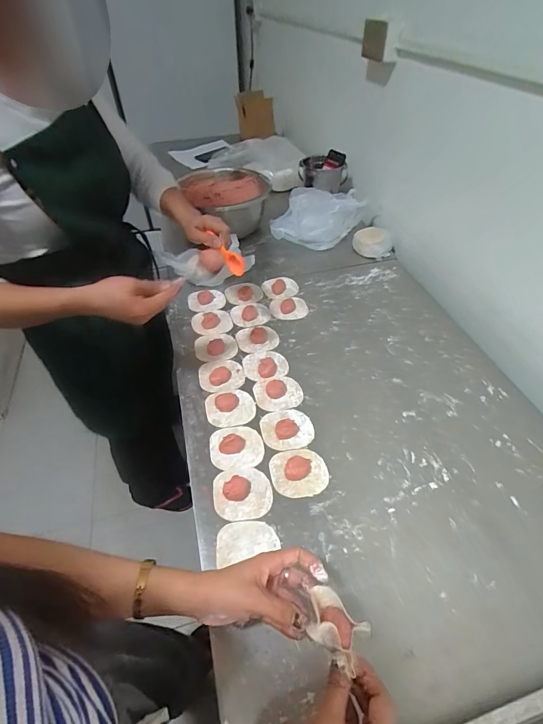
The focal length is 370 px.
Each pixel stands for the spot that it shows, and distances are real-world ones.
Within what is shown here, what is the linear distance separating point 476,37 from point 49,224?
100.8 cm

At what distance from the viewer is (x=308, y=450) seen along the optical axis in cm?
60.2

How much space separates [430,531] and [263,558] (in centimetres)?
25.9

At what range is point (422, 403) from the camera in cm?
66.5

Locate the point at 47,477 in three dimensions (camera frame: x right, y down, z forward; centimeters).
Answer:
(-108.4, 56.1, 178.8)

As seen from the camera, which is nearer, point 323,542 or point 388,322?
point 323,542

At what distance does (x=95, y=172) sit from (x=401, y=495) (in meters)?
0.783

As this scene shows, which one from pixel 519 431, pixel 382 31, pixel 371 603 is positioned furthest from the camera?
pixel 382 31

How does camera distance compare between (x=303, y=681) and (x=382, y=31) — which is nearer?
(x=303, y=681)

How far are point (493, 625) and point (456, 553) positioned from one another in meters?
0.082

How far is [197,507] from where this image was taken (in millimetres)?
545

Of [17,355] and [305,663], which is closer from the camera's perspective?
[305,663]

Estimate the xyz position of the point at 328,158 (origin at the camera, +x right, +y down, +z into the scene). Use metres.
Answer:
(0.173, -0.616, 1.120)

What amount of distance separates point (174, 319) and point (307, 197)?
56.8 centimetres

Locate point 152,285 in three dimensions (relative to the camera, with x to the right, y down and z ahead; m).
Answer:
(-0.177, -0.113, 0.548)

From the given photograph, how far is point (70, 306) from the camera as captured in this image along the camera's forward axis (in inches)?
21.07

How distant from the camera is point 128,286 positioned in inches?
20.74

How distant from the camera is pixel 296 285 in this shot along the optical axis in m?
0.903

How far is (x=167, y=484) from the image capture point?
125.9 centimetres

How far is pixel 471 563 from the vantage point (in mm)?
487

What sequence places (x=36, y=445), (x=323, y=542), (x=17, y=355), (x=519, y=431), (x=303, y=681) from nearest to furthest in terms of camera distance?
1. (x=303, y=681)
2. (x=323, y=542)
3. (x=519, y=431)
4. (x=17, y=355)
5. (x=36, y=445)

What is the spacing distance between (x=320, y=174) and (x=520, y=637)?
3.634 ft

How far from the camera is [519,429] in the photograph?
0.624 m
